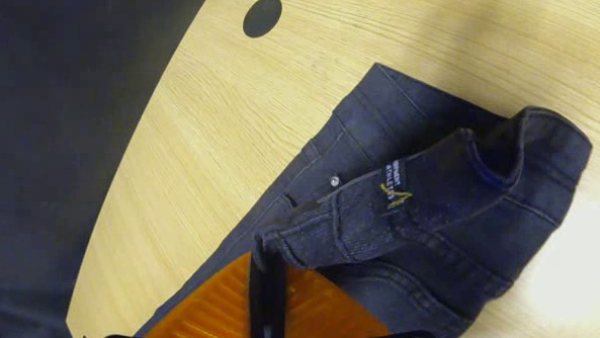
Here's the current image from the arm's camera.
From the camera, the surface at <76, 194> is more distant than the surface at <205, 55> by 3.1 in.
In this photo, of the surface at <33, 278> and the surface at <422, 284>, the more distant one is the surface at <33, 278>.
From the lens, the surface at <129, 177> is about 16.7 in away.
